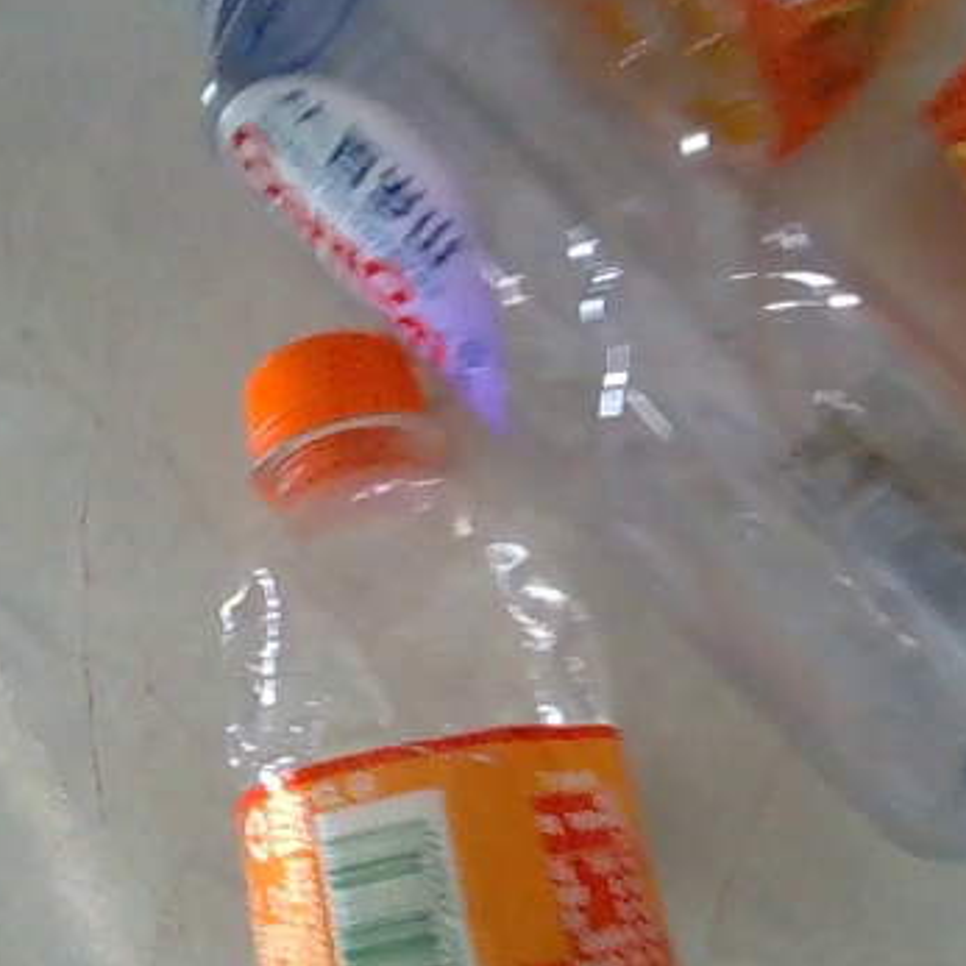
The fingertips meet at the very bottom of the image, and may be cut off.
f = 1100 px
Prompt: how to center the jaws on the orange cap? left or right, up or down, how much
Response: 1.9 centimetres to the left; 1.7 centimetres up

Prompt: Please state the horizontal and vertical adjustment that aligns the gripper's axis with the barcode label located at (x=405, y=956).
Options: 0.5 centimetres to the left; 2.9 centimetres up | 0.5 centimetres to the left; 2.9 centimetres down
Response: 0.5 centimetres to the left; 2.9 centimetres down

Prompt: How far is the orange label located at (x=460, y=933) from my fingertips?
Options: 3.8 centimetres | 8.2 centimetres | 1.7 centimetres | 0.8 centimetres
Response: 3.8 centimetres

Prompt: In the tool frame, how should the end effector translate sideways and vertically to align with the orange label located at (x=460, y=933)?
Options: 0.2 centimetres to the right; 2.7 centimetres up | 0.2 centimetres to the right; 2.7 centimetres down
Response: 0.2 centimetres to the right; 2.7 centimetres down

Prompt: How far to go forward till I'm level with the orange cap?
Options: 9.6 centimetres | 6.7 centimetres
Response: 9.6 centimetres

